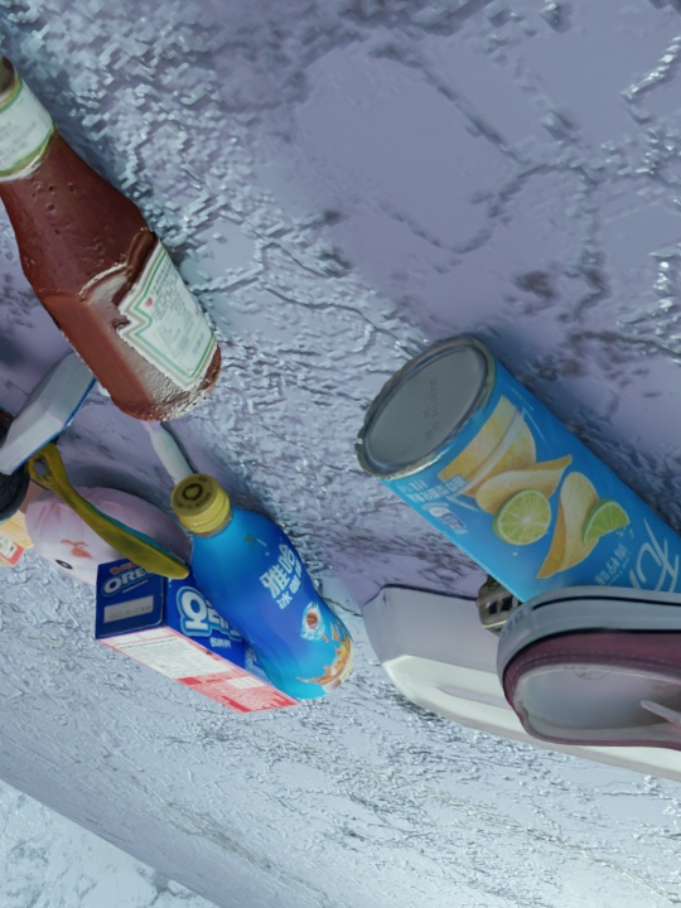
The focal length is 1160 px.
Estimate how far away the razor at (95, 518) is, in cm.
72.7
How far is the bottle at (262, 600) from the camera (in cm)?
73.2
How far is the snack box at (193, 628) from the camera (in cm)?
80.7
